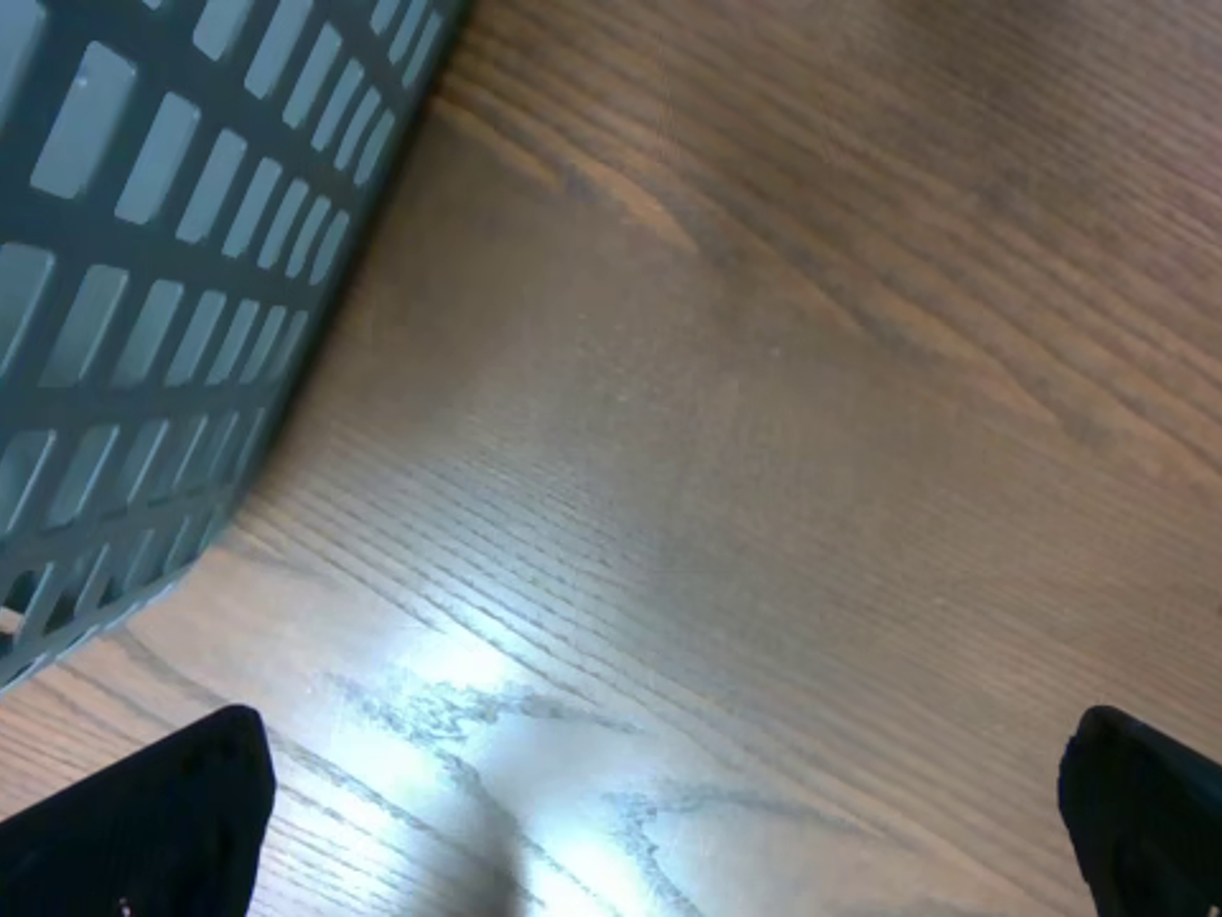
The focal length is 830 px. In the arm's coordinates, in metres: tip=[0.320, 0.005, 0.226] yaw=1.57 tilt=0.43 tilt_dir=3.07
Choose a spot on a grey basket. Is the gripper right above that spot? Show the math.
Grey basket: at (115, 154)
Going straight down, the gripper lands at: (639, 527)
Gap right in the image ≈ -0.098 m
Gap up in the image ≈ 0.087 m
Image right, in the arm's axes = (cos(yaw), sin(yaw)) = (cos(1.57), sin(1.57)) = (0.001, 1.000)
Image up, in the arm's axes = (-sin(yaw), cos(yaw)) = (-1.000, 0.001)
Move = gap right · image right + gap up · image up = -0.098 · (0.001, 1.000) + 0.087 · (-1.000, 0.001) = (-0.087, -0.098) m
New position = tip + move = (0.320, 0.005) + (-0.087, -0.098) = (0.233, -0.093) m
Length of the move = √((-0.087)² + (-0.098)²) = 0.131 m
Lined up (within 0.02 m)? 0.131 ≥ 0.02, so no
